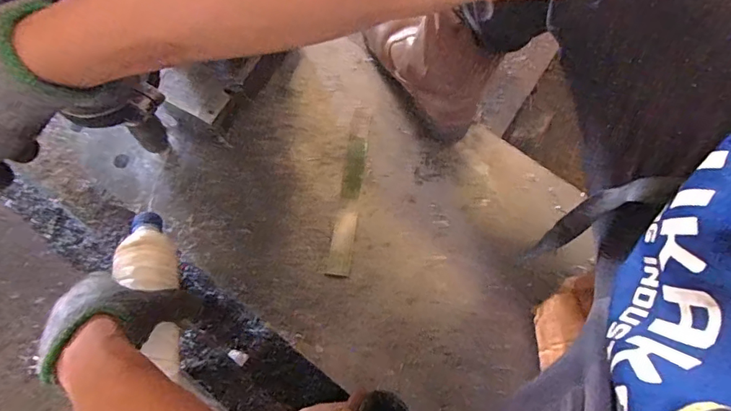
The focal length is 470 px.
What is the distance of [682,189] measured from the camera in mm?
294

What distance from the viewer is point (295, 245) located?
27.31 inches

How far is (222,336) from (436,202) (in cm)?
36.0

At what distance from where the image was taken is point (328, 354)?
0.635 m

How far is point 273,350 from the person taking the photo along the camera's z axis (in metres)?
0.630

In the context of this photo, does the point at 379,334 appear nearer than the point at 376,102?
Yes

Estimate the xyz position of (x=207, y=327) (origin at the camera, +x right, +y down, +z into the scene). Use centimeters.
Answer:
(-21.6, 16.8, 64.2)

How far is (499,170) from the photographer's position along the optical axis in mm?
736

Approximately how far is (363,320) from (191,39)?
0.501m

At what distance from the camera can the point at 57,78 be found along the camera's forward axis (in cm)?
24.2

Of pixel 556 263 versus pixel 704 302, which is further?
pixel 556 263

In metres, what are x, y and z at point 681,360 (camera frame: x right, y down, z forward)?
(0.185, 0.091, 0.273)

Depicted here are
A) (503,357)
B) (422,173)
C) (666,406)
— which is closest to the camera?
(666,406)

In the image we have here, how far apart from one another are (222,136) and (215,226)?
0.146 metres

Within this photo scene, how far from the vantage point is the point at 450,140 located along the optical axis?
29.39 inches

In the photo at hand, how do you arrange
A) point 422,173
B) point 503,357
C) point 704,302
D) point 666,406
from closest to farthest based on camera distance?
point 666,406 < point 704,302 < point 503,357 < point 422,173

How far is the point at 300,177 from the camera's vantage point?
2.380 feet

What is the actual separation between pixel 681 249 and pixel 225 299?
1.815 ft

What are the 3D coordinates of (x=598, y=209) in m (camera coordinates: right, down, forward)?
(0.214, 0.004, 0.430)

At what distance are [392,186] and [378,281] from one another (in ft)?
0.480

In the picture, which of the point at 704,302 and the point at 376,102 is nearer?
the point at 704,302

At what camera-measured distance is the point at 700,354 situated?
26.9cm

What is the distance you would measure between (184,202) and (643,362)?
625mm
